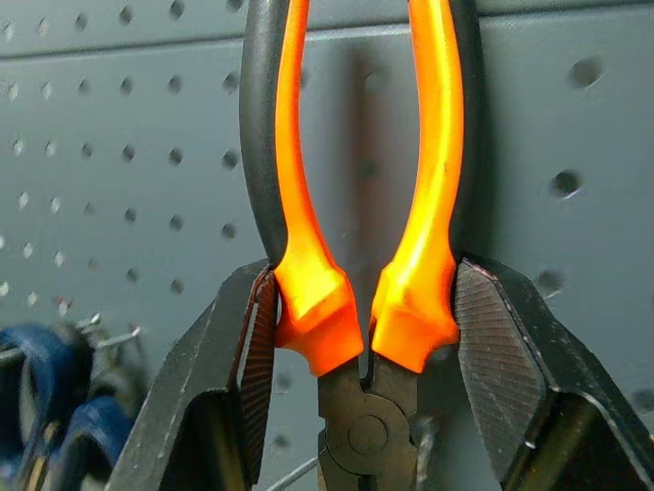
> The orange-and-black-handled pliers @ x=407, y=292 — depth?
83 mm
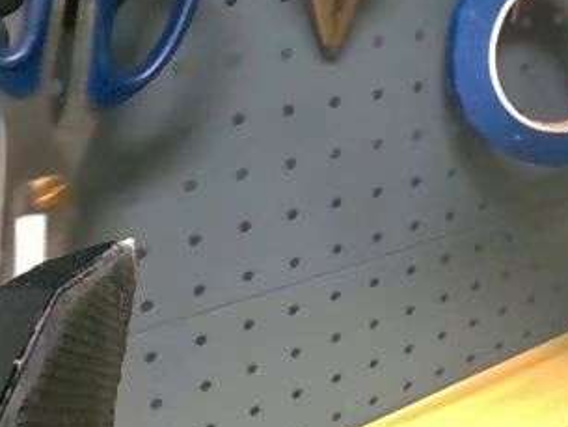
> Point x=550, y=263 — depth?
456 mm
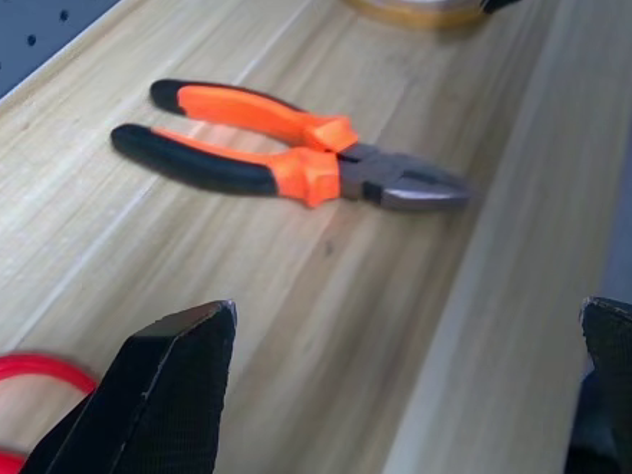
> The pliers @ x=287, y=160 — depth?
235 mm
